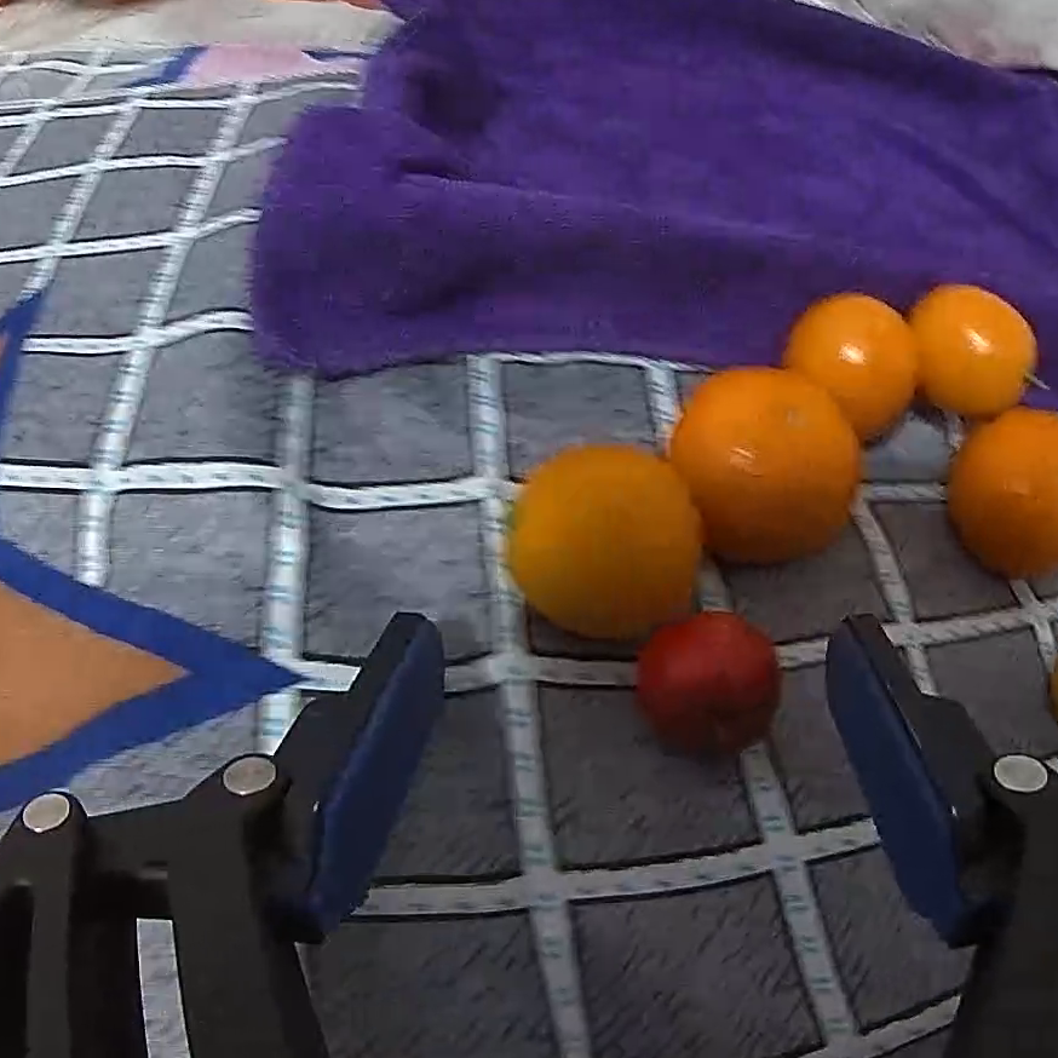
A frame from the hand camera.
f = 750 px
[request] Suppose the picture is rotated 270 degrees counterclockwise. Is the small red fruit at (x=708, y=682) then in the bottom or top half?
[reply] bottom
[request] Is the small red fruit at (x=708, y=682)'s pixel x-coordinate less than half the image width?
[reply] no
